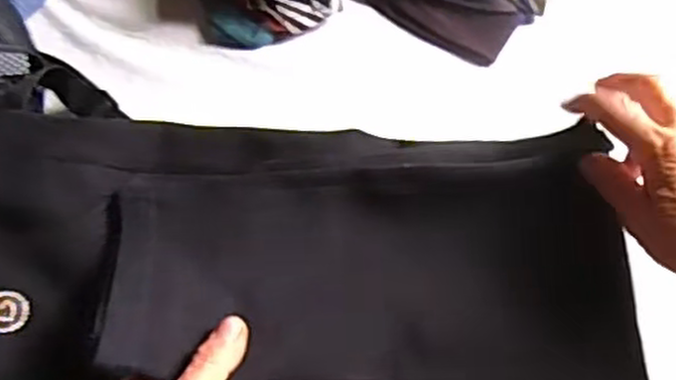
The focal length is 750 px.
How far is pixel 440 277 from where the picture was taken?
424 millimetres

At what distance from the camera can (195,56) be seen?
0.574m

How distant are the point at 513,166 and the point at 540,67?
0.406ft

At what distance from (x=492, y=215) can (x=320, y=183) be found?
0.345 ft

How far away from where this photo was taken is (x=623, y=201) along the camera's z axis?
1.316 ft

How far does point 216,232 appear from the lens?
0.448 metres

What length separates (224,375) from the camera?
41.1 cm

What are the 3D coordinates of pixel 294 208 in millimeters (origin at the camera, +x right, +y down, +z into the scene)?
(-24, 12, 448)

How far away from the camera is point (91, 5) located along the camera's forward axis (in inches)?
23.98

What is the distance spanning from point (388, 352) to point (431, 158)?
12.3 cm

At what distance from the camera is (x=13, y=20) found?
55.0cm

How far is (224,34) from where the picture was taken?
56.8 cm

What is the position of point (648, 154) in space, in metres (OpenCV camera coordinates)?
(0.167, -0.019, 0.383)

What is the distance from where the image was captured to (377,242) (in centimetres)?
43.4

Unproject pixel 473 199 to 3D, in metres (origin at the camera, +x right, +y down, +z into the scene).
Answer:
(0.080, 0.006, 0.426)
